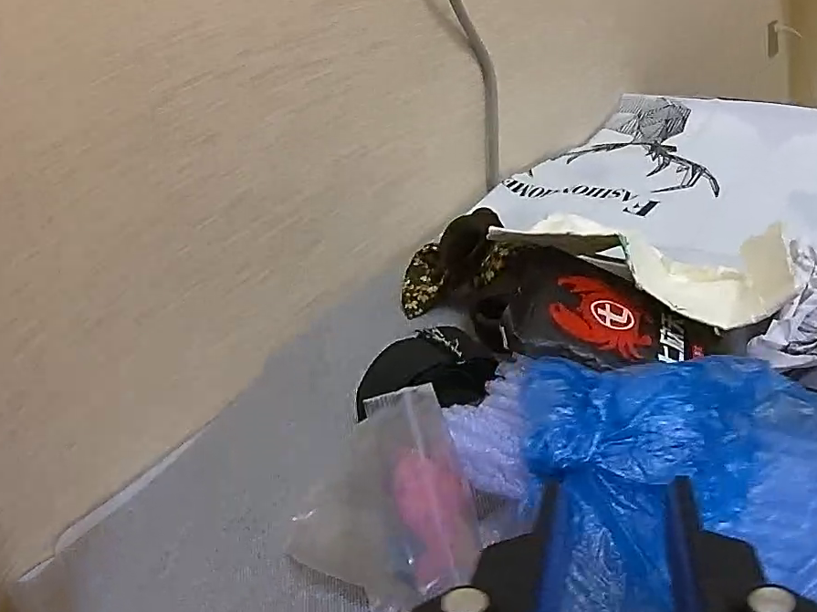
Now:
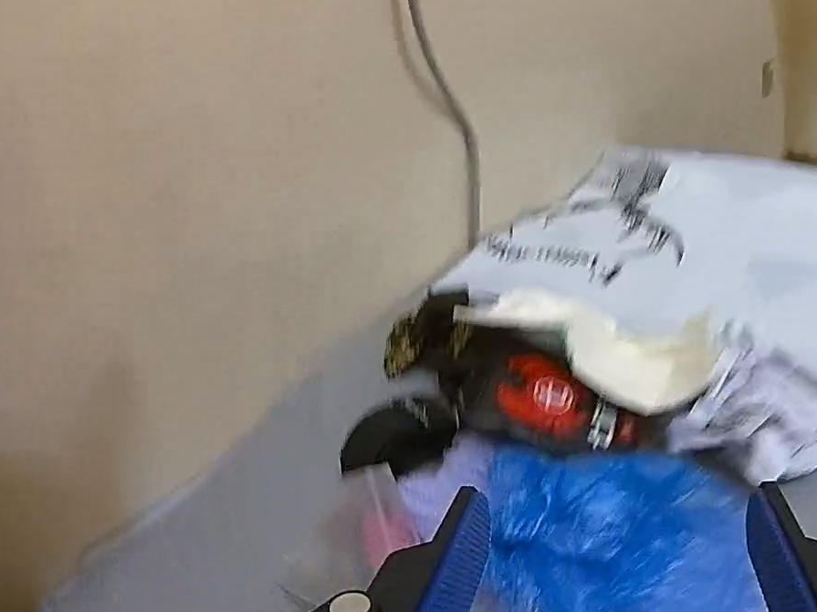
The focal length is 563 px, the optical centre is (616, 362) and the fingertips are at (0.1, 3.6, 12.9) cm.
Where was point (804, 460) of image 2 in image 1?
out of view
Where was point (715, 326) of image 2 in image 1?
[785, 242]
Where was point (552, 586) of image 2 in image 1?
[618, 522]
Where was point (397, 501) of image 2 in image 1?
[441, 438]
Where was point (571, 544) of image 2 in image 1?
[636, 469]
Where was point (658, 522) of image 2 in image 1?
[733, 442]
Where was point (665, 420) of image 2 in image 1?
[739, 341]
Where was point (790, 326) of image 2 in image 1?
out of view
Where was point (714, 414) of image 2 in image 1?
[794, 334]
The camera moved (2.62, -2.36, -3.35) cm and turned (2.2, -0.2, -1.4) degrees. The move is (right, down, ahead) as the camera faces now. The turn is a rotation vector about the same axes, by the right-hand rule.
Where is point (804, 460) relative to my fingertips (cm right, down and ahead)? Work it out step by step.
In image 1: out of view, so can't triangulate
Estimated depth ~ 22.8 cm
Right of the camera ~ 8.0 cm
Down from the camera ~ 4.2 cm
Offset = (right, down, depth) - fingertips = (8.0, 4.2, 22.8) - (0.1, 3.6, 12.9) = (7.9, 0.6, 9.9) cm
Between the fingers? no
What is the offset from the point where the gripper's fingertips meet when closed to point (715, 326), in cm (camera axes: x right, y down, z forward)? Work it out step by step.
In image 1: (785, 242)
Lens distortion: too large to triangulate
Estimated depth ~ 25.5 cm
Right of the camera = (x - centre x) * depth / focal length = (715 - 616) * 25.5 / 563 = 4.5 cm
Down from the camera = (y - centre y) * depth / focal length = (326 - 362) * 25.5 / 563 = -1.6 cm
Offset = (right, down, depth) - fingertips = (4.5, -1.6, 25.5) - (0.1, 3.6, 12.9) = (4.4, -5.2, 12.6) cm
Between the fingers? no
